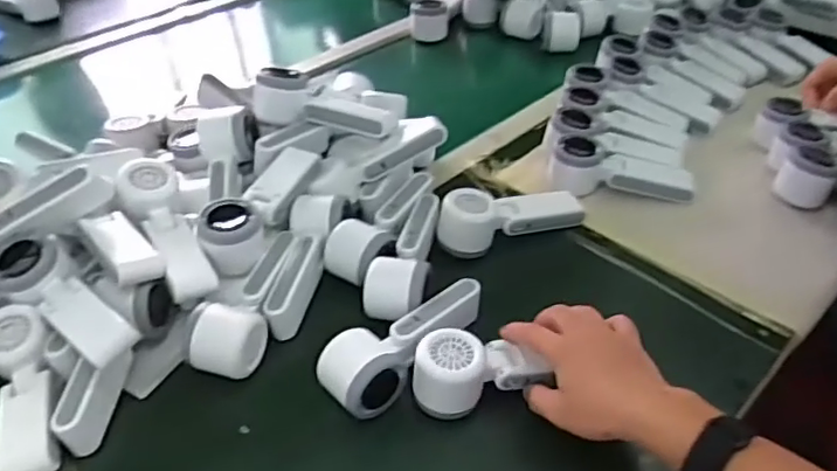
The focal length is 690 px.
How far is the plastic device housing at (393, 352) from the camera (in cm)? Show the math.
Edges: (342, 407), (471, 278)
Physical size ≈ 15.9 cm
Size in pixels = √((471 - 342)² + (407 - 278)²) = 182 px
Depth = focal length × physical size / size in pixels = 690 × 15.9 / 182 = 60.3 cm
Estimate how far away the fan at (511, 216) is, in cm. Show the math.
Edges: (438, 214), (584, 219)
Physical size ≈ 15.4 cm
Size in pixels = √((584 - 438)² + (219 - 214)²) = 146 px
Depth = focal length × physical size / size in pixels = 690 × 15.4 / 146 = 72.8 cm
